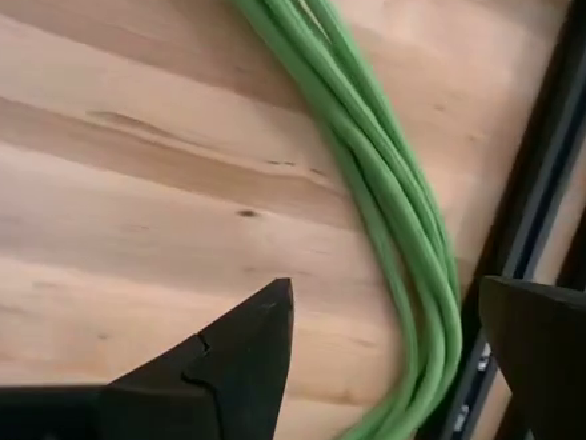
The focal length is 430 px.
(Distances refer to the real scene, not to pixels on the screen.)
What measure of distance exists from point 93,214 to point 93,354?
61 millimetres

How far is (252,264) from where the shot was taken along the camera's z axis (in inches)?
7.77

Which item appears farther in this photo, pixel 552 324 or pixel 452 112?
pixel 452 112

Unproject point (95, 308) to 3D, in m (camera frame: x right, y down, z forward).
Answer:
(-0.082, 0.037, 0.192)

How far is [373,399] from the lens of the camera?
22.0cm

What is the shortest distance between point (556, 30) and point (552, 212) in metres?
0.089

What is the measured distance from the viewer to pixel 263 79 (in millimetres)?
181

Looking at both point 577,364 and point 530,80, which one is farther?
point 530,80

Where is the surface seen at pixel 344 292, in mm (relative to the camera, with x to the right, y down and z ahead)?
(25, 35, 206)

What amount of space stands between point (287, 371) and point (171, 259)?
0.110 m

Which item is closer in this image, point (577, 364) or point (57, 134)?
point (577, 364)

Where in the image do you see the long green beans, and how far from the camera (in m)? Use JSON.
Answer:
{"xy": [408, 246], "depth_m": 0.192}

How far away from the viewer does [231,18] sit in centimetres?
17.5

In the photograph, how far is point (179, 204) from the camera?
188 millimetres

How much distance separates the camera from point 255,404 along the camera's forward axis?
0.074 metres

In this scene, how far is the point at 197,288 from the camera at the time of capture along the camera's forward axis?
0.196 m

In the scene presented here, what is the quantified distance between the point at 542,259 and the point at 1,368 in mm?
255

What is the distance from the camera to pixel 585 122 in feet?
0.618
